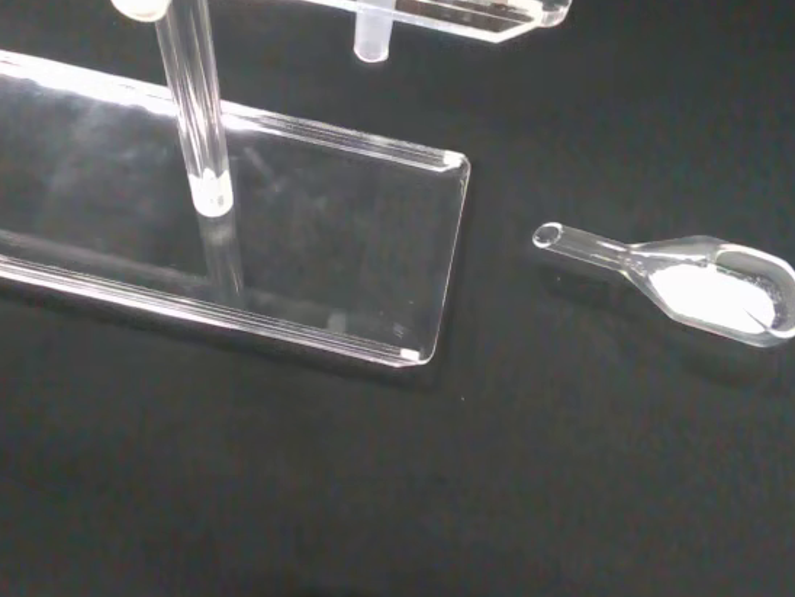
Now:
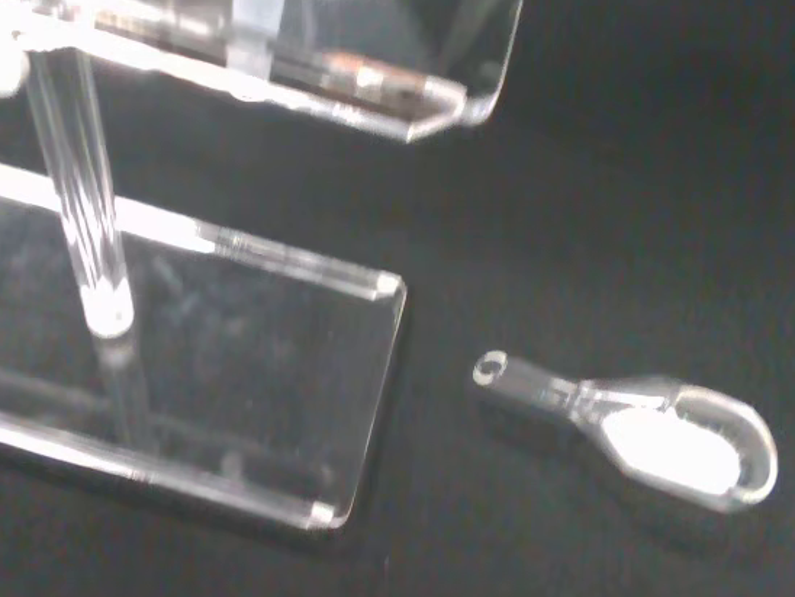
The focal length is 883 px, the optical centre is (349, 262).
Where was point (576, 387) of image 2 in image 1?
[626, 249]
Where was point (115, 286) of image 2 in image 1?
[218, 174]
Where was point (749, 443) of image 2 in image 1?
[782, 291]
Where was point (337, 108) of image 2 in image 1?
[438, 20]
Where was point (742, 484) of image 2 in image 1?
[776, 325]
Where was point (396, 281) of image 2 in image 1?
[460, 157]
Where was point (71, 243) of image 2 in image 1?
[184, 139]
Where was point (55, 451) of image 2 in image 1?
[179, 316]
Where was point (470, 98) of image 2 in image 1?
[546, 8]
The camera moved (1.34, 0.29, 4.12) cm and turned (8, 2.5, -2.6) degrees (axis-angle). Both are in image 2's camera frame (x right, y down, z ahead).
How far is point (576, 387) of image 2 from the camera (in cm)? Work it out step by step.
Match in image 1: (626, 249)
Lens distortion: small
With the camera's turn undone = (626, 249) rotated by (-8, -2.5, 2.6) degrees = (584, 384)
Parallax in x = 584 - 576 = 8 px, too small to triangulate
Estimated depth: about 32.3 cm
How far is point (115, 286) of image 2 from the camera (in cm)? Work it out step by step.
Match in image 1: (218, 174)
Lens distortion: small
With the camera's turn undone = (218, 174) rotated by (-8, -2.5, 2.6) degrees = (180, 291)
Parallax in x = 180 - 115 = 65 px
Pixels from centre = 180 - 349 = -169 px
Depth = (focal length * move right - pixels from centre * move ahead) / parallax = (883 * 1.34 - (-169) * 4.12) / 65 = (1183.22 - (-696.28)) / 65 = 1879.5 / 65 = 28.9 cm
